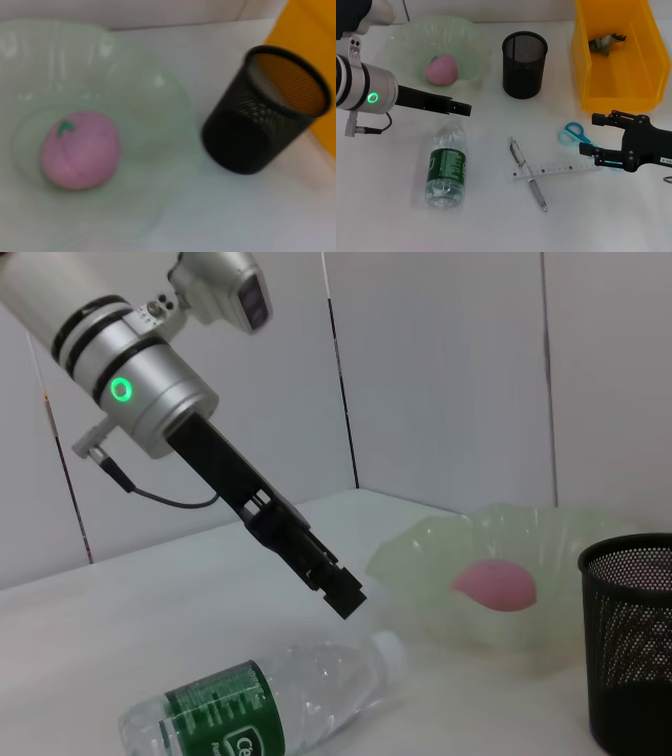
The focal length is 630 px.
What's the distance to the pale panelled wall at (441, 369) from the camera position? 75.1 cm
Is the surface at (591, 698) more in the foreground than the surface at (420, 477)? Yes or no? Yes
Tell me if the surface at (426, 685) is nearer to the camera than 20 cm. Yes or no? No
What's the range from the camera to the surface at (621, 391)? 54.9 cm
